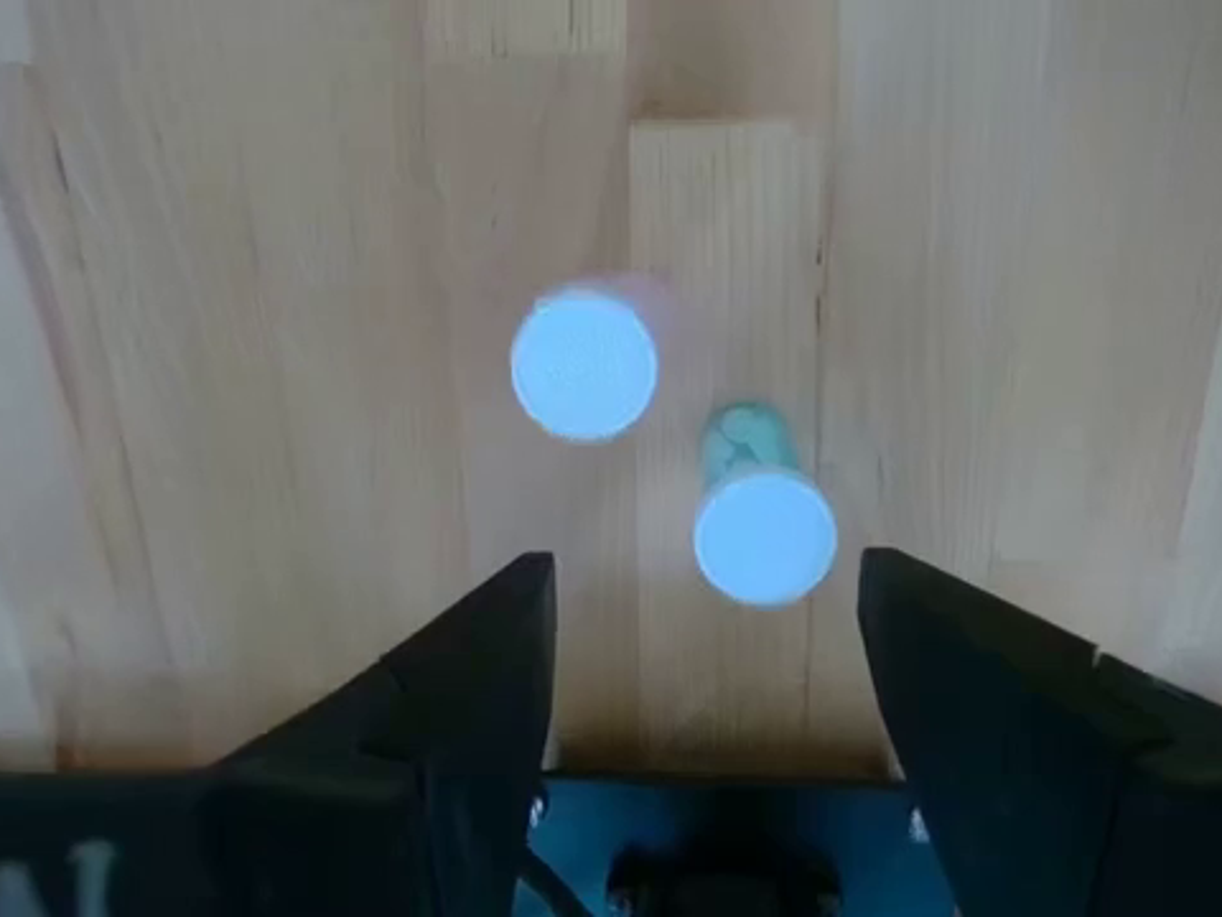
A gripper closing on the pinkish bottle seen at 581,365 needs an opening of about 26 millimetres.
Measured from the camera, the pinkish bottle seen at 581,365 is 145 millimetres away.
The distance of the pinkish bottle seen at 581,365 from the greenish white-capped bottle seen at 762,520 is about 43 millimetres.
